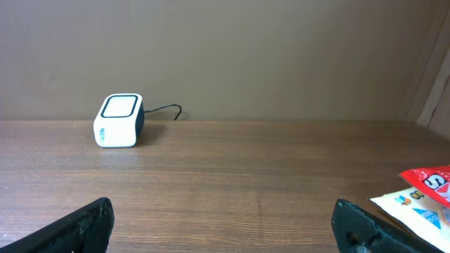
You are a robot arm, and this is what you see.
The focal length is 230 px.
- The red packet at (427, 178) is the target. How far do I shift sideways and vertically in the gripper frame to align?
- 25.6 cm right; 10.8 cm down.
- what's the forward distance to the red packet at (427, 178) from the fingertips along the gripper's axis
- 16.1 cm.
